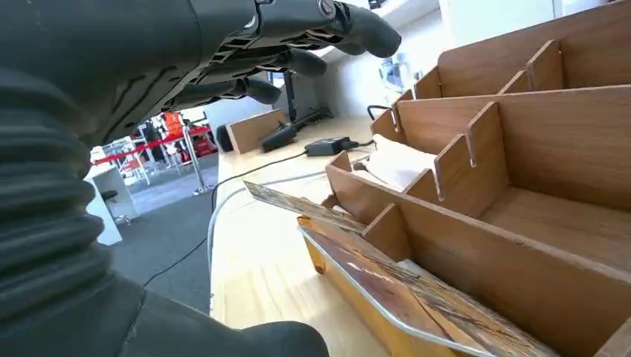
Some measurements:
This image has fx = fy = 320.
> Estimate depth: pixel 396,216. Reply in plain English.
Relative to the camera, pixel 396,216 sits at a depth of 15.9 centimeters.
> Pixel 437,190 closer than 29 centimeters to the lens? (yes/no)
Yes.
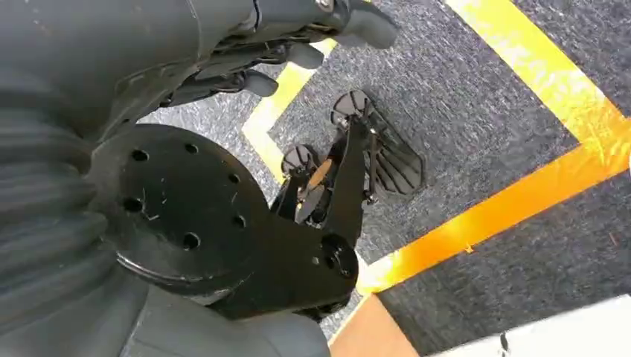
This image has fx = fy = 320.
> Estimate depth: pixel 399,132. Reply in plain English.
Relative to the camera, pixel 399,132 sits at a depth of 48.5 centimeters.
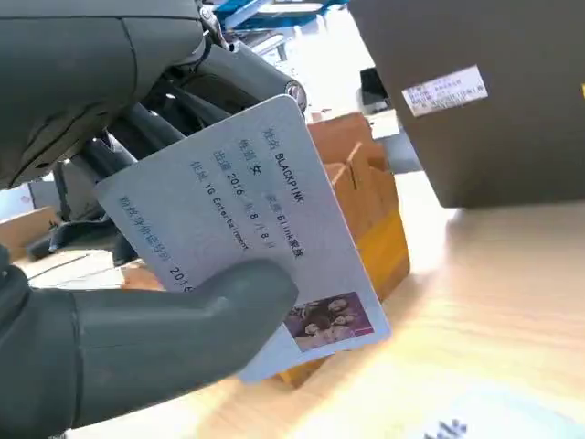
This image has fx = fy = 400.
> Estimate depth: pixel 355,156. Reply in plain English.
Relative to the camera, pixel 355,156 sits at a depth of 28.4 centimeters.
